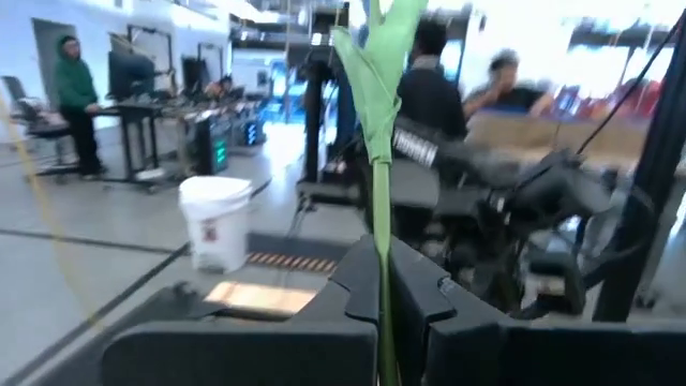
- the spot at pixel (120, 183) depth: 450.7 cm.
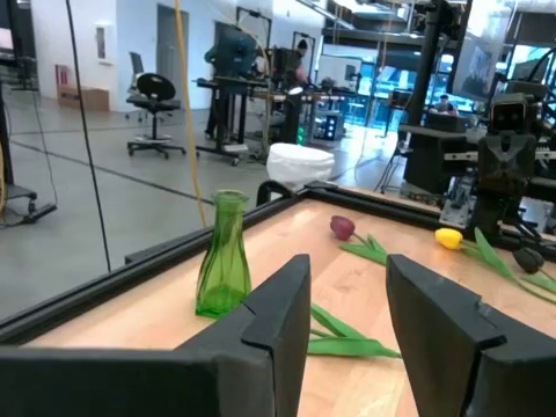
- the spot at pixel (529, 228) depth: 66.8 cm.
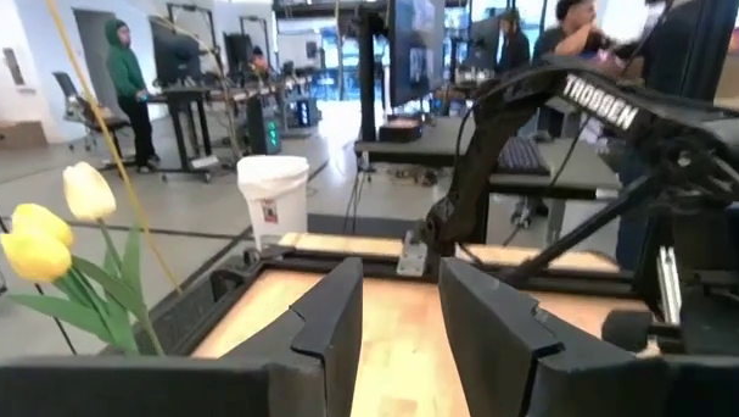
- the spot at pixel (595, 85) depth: 41.6 cm.
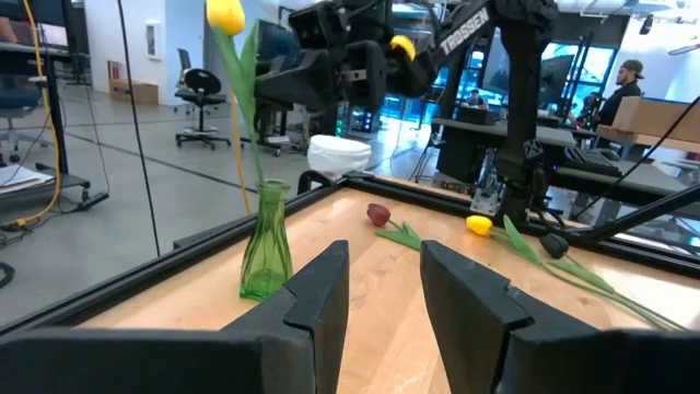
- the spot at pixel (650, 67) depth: 433.2 cm.
